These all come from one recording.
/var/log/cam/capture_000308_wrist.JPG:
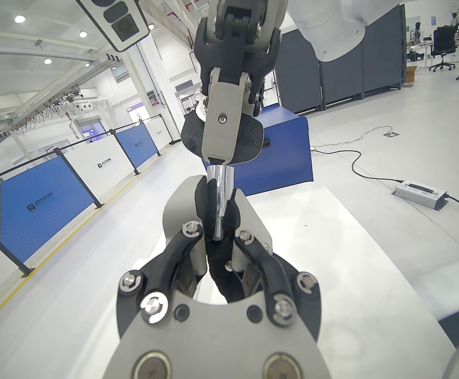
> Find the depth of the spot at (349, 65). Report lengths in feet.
About 10.2 ft.
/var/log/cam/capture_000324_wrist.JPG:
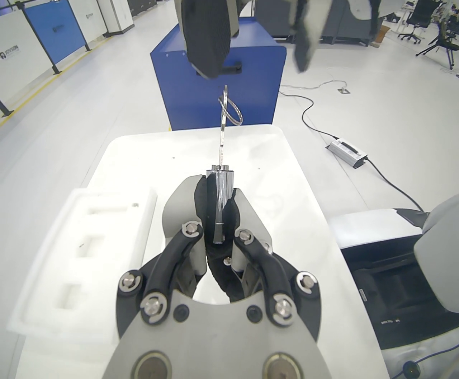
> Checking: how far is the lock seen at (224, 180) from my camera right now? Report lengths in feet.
The camera is 0.4 ft from the lock seen at (224, 180).
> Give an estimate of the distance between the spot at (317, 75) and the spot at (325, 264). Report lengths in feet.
My estimate is 9.7 ft.
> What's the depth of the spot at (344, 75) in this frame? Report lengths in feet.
7.6 ft or so.
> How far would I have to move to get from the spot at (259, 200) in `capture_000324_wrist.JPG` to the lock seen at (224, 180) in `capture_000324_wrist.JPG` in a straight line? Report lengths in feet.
Just about 1.0 ft.
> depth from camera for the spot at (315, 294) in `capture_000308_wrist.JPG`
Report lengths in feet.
Somewhere near 0.2 ft.
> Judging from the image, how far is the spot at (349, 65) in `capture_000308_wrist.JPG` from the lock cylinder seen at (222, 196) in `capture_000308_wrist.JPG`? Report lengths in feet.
Close to 15.2 ft.
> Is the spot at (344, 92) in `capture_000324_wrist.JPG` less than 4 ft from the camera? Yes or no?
No.
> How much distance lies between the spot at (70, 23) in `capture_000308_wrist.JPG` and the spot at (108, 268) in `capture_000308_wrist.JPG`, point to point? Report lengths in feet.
Just about 18.0 ft.
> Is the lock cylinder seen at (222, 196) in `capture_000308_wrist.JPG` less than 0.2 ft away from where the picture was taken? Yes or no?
No.
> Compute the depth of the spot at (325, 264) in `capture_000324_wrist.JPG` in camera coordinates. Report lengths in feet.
The depth is 1.1 ft.
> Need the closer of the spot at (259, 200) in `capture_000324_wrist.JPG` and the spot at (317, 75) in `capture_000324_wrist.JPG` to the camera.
the spot at (259, 200) in `capture_000324_wrist.JPG`
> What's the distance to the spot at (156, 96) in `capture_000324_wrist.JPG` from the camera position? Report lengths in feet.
Looks like 6.9 ft.
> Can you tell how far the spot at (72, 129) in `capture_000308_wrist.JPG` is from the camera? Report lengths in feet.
15.7 ft, roughly.
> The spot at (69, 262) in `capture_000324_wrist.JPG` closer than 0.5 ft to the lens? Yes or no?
No.
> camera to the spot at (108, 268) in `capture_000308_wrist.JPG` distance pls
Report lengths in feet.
About 5.1 ft from the camera.
